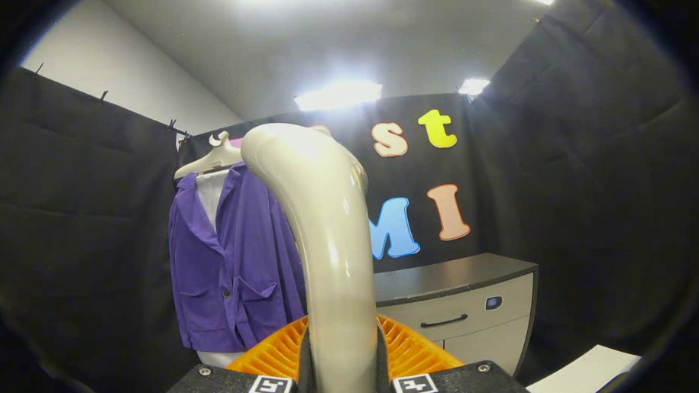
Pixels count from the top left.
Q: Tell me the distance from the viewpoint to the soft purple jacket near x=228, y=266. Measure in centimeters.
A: 55.0 cm
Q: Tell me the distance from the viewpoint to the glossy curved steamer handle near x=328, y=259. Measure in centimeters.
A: 11.5 cm
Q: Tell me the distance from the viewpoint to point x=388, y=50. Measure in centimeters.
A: 235.0 cm
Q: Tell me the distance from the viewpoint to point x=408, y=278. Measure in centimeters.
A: 64.5 cm
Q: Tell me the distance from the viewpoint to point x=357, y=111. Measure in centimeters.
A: 137.3 cm
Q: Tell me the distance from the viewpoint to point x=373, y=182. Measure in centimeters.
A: 120.8 cm
